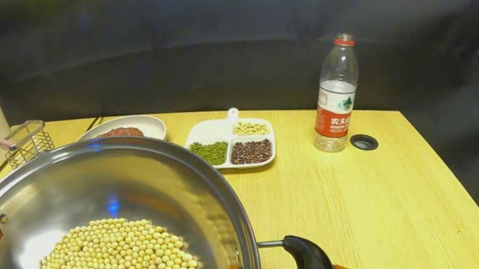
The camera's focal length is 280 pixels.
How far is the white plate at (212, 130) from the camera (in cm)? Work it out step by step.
Real size ≈ 16.7 cm
Edges: (187, 140), (274, 137)
Size in the image = √((274 − 187)² + (140 − 137)²) = 87 px
Depth = focal length × real size / size in the image = 280 × 16.7 / 87 = 53.7 cm
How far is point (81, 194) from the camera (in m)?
0.216
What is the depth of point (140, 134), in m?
0.522
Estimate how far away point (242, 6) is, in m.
0.485
